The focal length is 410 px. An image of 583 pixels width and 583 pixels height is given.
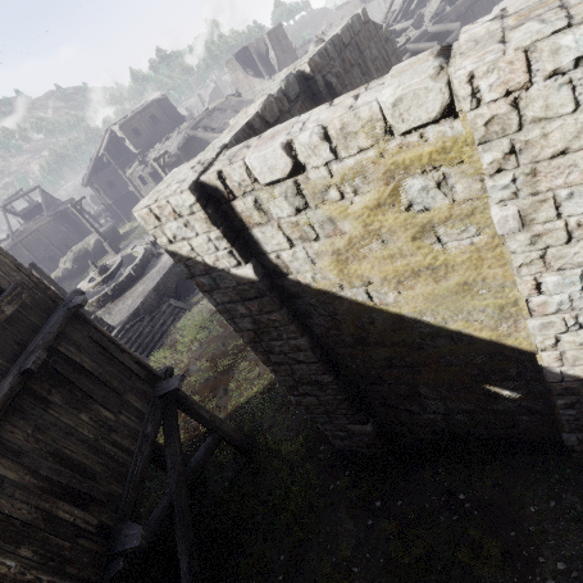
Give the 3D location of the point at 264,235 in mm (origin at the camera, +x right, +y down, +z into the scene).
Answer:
(-374, -809, 5903)

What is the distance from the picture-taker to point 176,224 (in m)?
6.00

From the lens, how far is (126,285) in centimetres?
2515

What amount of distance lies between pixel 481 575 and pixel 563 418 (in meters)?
2.91

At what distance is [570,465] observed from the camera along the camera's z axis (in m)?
6.61

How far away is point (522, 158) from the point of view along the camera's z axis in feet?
11.9

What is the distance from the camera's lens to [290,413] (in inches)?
492

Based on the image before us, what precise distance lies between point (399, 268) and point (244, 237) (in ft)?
7.51

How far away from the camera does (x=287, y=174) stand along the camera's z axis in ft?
16.4

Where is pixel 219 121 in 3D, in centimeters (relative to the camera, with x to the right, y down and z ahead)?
(-596, -1433, 3485)

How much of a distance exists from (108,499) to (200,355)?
1082 cm

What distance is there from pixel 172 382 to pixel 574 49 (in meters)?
9.19

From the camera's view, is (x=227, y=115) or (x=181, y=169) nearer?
(x=181, y=169)

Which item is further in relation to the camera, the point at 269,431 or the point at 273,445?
the point at 269,431

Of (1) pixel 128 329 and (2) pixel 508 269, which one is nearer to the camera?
(2) pixel 508 269

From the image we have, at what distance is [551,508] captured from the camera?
6.40 metres

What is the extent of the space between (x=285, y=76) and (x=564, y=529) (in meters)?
9.29

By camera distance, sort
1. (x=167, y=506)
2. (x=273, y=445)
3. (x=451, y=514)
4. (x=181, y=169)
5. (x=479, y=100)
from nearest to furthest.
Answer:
(x=479, y=100) → (x=181, y=169) → (x=451, y=514) → (x=167, y=506) → (x=273, y=445)

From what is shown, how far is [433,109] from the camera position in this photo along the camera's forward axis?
389 centimetres

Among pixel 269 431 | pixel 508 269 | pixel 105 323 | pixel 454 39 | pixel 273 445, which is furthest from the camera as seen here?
pixel 454 39

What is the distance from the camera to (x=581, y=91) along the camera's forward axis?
3.13 meters

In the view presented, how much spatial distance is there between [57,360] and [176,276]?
662 inches

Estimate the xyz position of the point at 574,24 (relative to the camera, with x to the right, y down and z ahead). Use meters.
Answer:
(2.05, -1.93, 2.88)
